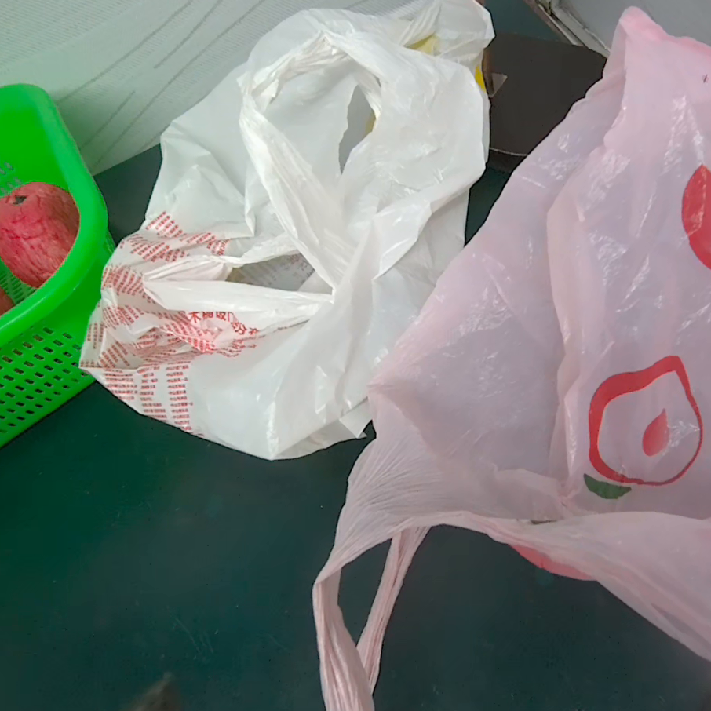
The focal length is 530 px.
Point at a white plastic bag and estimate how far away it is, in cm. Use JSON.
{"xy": [271, 281], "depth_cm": 32.6}
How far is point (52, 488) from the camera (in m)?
0.370
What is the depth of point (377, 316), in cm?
29.5
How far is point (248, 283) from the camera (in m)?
0.328
